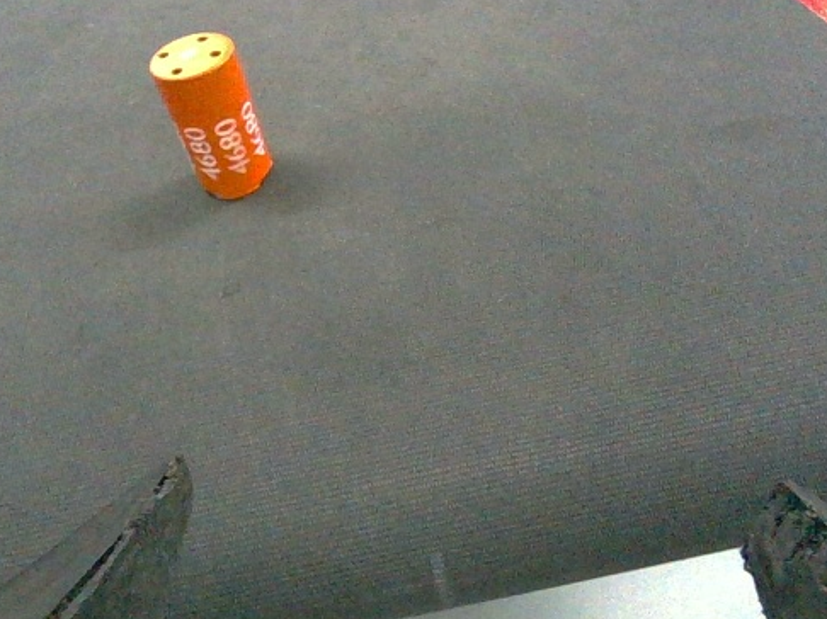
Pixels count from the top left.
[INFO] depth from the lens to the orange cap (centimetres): 33
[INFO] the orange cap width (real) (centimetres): 4
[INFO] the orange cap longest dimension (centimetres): 9
